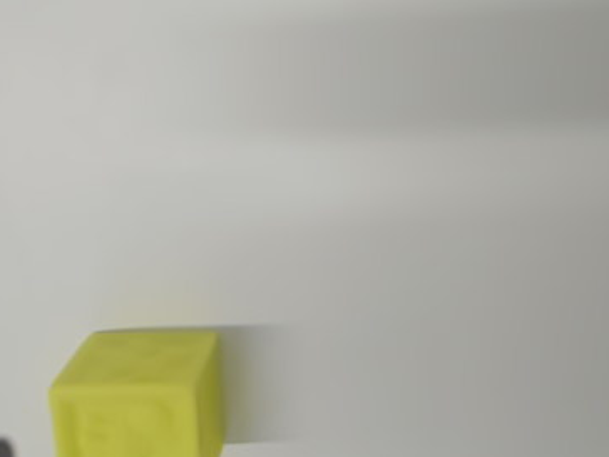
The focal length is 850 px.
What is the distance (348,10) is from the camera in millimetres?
331

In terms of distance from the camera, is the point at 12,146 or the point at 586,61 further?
the point at 12,146

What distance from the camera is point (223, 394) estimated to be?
370 millimetres

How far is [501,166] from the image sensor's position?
0.341 metres

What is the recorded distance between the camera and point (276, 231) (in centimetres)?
35.3

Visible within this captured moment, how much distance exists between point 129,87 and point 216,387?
0.128m

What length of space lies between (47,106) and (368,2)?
134 millimetres

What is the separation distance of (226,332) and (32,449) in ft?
0.336

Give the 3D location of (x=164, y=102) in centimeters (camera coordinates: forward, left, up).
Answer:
(34.4, 5.6, 5.0)

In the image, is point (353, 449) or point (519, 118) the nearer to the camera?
point (519, 118)

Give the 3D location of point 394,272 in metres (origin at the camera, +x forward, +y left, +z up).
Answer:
(0.353, -0.038, -0.018)

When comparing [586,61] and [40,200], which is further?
[40,200]

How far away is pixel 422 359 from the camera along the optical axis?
1.185 ft

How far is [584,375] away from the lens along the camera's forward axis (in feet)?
1.175

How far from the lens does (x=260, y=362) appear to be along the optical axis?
366mm

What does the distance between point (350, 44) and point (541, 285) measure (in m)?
0.127

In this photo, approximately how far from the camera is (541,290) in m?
0.351

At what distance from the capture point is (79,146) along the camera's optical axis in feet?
1.149

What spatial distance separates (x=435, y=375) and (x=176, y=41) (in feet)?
0.576

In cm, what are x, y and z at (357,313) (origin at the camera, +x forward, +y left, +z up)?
(35.9, -2.2, -3.6)

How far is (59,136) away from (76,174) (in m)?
0.017
